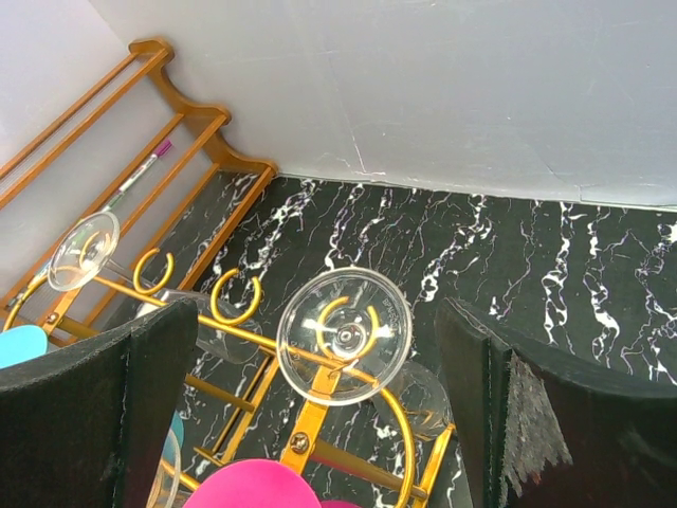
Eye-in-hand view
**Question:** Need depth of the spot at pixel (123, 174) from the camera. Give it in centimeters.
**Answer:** 77.4 cm

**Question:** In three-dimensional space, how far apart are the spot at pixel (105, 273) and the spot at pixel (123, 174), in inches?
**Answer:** 21.1 in

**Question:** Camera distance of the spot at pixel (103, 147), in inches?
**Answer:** 29.2 in

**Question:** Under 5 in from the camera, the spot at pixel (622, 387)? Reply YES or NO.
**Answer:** YES

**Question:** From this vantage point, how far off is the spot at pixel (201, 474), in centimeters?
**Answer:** 54.9 cm

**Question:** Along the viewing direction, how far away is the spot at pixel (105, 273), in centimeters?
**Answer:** 31.7 cm

